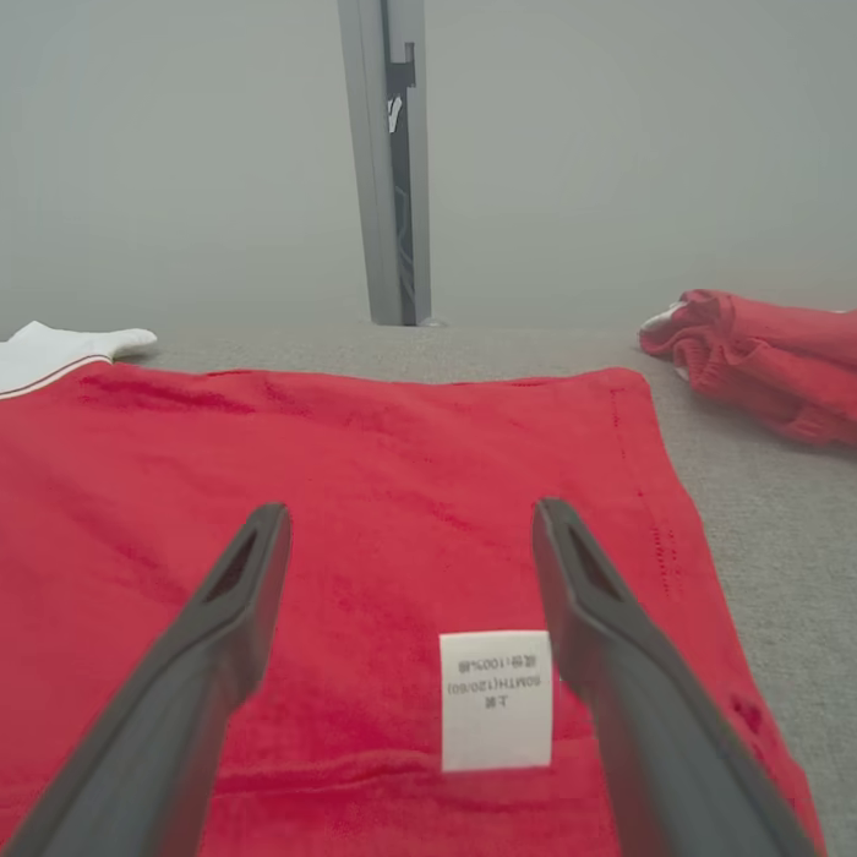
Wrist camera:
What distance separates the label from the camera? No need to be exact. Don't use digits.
fourteen centimetres
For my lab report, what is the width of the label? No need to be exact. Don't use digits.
three centimetres
